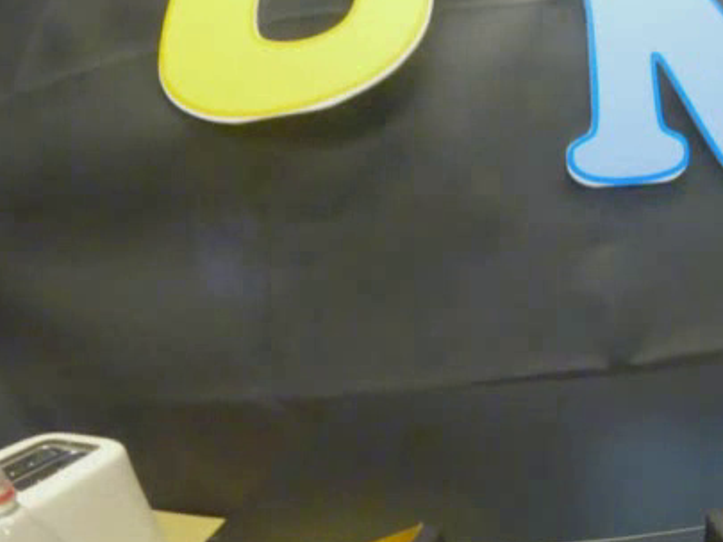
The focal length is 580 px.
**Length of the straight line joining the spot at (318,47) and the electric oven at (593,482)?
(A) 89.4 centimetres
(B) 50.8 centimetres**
B

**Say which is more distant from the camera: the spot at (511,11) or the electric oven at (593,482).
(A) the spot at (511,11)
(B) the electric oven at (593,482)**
A

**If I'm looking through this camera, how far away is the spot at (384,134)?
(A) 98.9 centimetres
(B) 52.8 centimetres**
B

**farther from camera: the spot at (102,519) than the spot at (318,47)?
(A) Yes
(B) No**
B

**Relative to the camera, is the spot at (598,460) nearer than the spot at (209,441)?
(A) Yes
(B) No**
A

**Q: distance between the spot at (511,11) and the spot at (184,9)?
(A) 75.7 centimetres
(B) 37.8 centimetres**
B

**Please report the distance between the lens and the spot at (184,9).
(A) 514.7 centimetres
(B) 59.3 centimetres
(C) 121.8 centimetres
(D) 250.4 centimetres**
B

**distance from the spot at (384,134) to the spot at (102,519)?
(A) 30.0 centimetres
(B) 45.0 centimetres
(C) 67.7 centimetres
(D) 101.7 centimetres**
B

